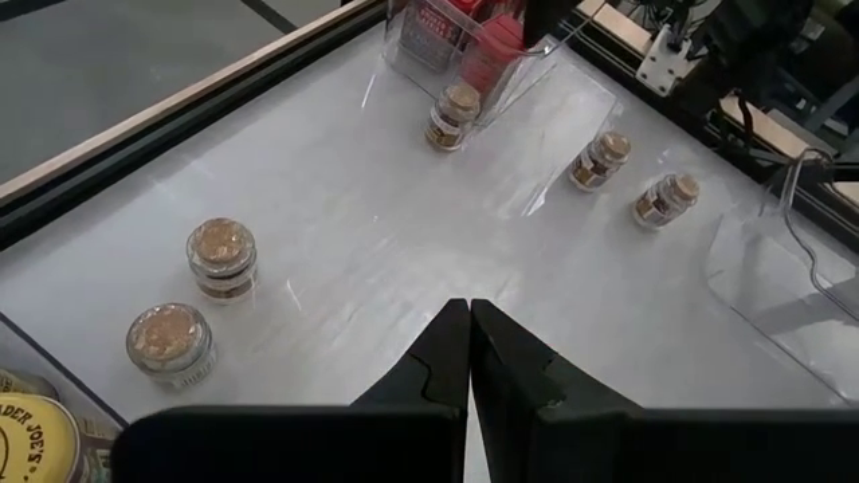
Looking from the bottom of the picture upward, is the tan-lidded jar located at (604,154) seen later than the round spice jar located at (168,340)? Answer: yes
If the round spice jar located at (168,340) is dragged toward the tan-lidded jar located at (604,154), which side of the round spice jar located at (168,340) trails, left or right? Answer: left
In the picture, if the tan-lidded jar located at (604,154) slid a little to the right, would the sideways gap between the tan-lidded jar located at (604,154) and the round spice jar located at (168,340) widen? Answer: yes
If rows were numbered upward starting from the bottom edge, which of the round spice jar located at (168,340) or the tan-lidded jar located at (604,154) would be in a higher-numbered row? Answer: the tan-lidded jar
